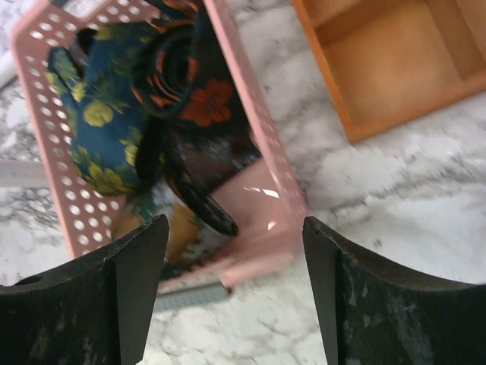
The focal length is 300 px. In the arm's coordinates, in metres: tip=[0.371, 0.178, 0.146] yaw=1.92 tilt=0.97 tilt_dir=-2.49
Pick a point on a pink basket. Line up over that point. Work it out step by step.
Pink basket: at (262, 198)
Going straight down, the gripper lands at: (297, 210)
Gap right in the image ≈ -0.031 m
Gap up in the image ≈ 0.010 m
Image right, in the arm's axes = (cos(yaw), sin(yaw)) = (cos(1.92), sin(1.92)) = (-0.342, 0.940)
Image up, in the arm's axes = (-sin(yaw), cos(yaw)) = (-0.940, -0.342)
Move = gap right × image right + gap up × image up = -0.031 × (-0.342, 0.940) + 0.010 × (-0.940, -0.342) = (0.001, -0.033) m
New position = tip + move = (0.371, 0.178) + (0.001, -0.033) = (0.372, 0.145) m
Length of the move = √(0.001² + (-0.033)²) = 0.033 m
Lined up before moving (within 0.02 m)? 0.033 ≥ 0.02, so no
